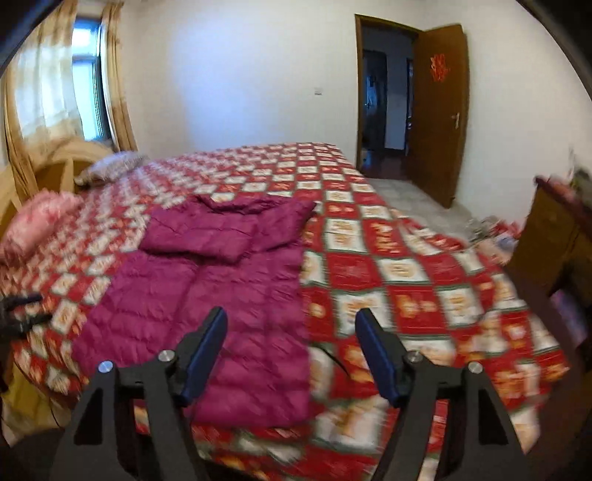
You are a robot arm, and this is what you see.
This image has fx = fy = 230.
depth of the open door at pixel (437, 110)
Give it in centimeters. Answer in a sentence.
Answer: It's roughly 160.0 cm from the lens.
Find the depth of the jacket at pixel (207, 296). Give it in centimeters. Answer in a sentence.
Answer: I'd estimate 30.1 cm.
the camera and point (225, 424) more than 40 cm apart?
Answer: no
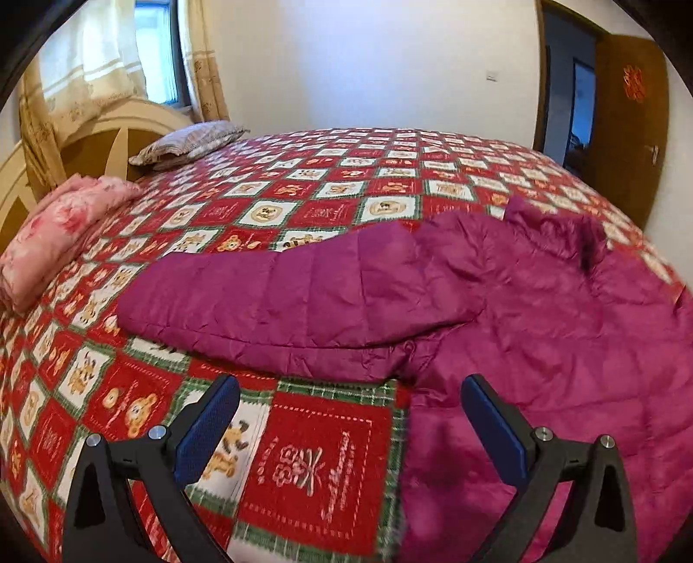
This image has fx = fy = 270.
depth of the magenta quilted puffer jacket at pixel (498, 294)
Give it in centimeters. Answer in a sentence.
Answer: It's roughly 19.2 cm from the lens.
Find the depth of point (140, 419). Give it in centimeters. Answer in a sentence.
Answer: I'd estimate 14.1 cm.
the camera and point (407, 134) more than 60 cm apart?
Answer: yes
